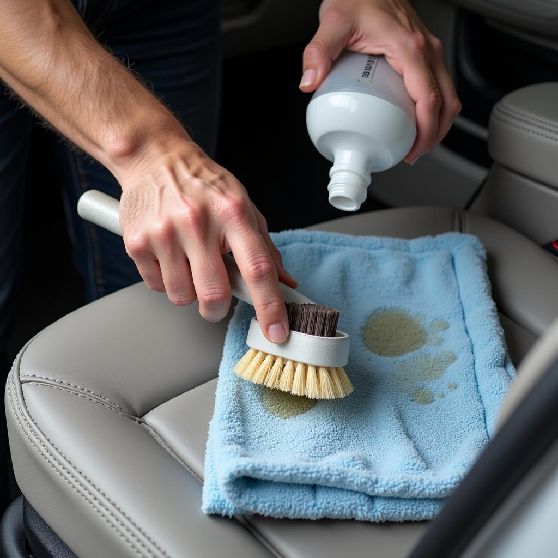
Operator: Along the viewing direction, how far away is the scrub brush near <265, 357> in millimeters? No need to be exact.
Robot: Roughly 808 millimetres.
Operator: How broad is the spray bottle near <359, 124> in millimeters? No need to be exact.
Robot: My estimate is 89 millimetres.
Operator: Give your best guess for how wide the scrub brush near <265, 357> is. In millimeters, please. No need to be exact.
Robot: I'd say 76 millimetres.
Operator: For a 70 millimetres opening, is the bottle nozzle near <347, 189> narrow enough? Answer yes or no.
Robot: yes
